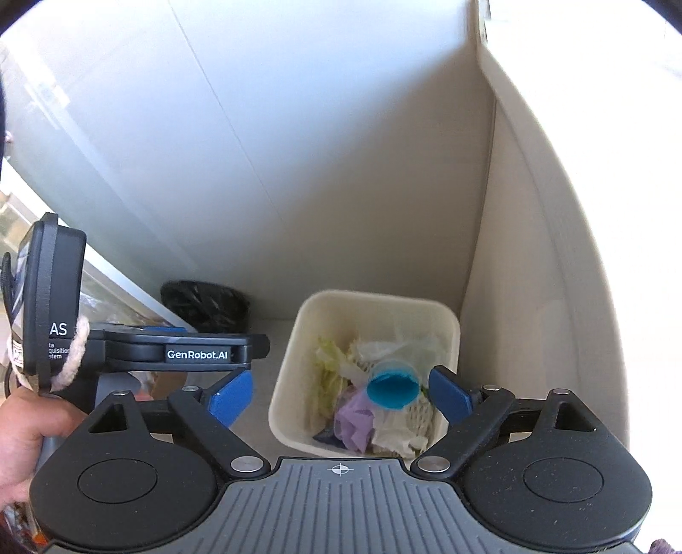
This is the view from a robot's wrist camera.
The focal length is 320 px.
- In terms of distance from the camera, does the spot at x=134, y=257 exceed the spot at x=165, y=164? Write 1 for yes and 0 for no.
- 1
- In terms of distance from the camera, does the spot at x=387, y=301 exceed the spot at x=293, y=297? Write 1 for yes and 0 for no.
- 0
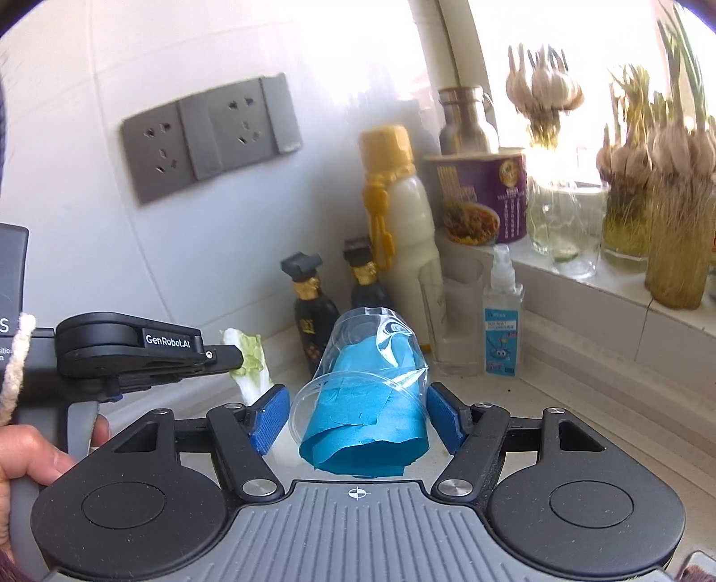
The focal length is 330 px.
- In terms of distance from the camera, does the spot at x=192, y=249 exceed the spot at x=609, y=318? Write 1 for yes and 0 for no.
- 1
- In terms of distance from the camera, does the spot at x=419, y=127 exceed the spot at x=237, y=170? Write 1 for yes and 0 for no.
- 1
